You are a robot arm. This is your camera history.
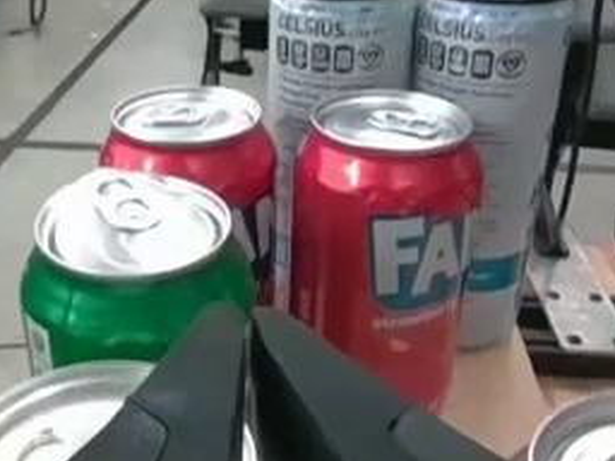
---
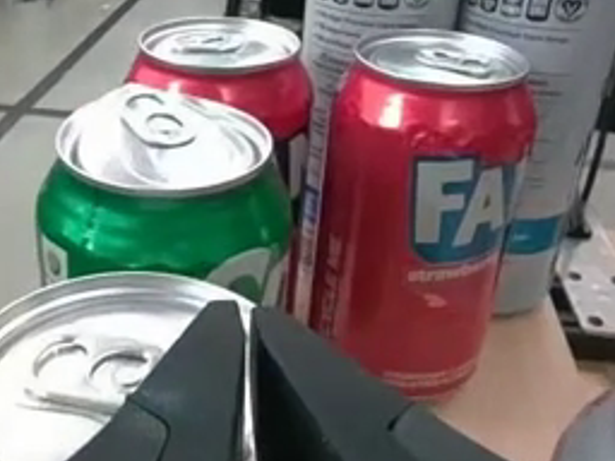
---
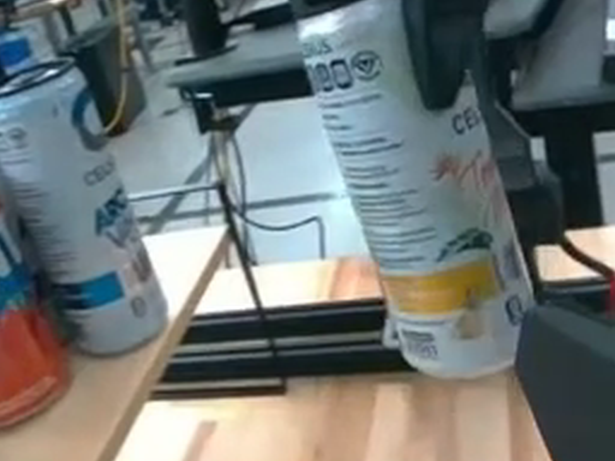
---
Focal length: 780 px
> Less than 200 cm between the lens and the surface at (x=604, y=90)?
Yes
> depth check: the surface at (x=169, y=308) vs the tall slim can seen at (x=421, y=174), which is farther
The surface at (x=169, y=308) is farther.
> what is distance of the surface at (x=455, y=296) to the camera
31.1 cm.
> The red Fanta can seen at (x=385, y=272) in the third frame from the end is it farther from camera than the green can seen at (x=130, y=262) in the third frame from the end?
Yes
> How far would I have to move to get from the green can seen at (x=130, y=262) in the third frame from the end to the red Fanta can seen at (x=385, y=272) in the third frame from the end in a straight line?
Close to 10.5 cm.
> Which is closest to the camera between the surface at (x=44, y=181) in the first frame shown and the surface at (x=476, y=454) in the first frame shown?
The surface at (x=476, y=454) in the first frame shown is closer to the camera.
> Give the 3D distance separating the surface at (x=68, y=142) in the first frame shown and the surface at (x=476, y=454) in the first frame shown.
Roughly 296.5 cm.
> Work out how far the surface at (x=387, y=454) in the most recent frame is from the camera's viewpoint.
Roughly 52.0 cm.
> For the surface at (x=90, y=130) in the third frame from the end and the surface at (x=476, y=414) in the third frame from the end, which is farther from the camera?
The surface at (x=90, y=130) in the third frame from the end sits farther back.
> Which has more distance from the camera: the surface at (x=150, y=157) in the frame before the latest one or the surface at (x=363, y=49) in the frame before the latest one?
The surface at (x=363, y=49) in the frame before the latest one is farther.
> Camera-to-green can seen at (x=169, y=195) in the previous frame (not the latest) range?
Around 16.4 cm.
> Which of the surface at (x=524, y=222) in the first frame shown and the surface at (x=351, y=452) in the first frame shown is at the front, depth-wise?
The surface at (x=351, y=452) in the first frame shown sits closer.
